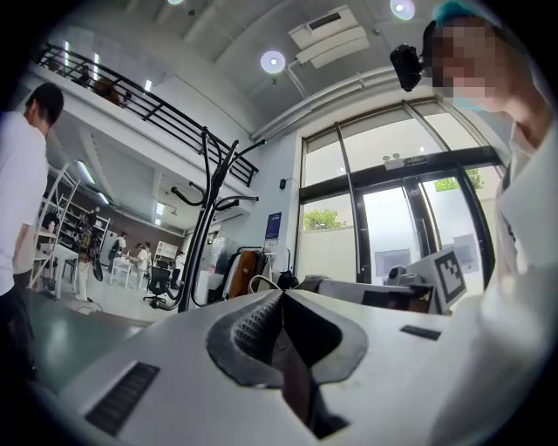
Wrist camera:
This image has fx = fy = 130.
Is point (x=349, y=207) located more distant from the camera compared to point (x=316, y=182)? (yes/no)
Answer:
No
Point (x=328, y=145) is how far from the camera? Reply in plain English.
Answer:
Around 2.63 m.
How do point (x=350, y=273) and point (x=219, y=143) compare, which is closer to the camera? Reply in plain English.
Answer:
Point (x=350, y=273) is nearer the lens.
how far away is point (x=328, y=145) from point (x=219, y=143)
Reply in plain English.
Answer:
roughly 2.43 m
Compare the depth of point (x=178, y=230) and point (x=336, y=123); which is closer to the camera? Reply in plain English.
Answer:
That's point (x=336, y=123).
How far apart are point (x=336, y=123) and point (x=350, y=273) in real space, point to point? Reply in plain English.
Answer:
I'd say 3.21 m.
